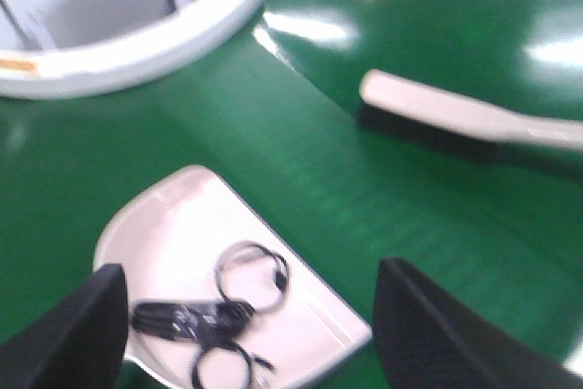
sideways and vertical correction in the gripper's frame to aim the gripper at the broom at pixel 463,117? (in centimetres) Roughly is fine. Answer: 21 centimetres to the right, 5 centimetres down
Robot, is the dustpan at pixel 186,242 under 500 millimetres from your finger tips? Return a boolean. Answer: true
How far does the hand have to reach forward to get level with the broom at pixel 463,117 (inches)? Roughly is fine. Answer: about 14 inches
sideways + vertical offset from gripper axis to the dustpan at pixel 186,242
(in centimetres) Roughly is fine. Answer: 6 centimetres to the left, 17 centimetres down
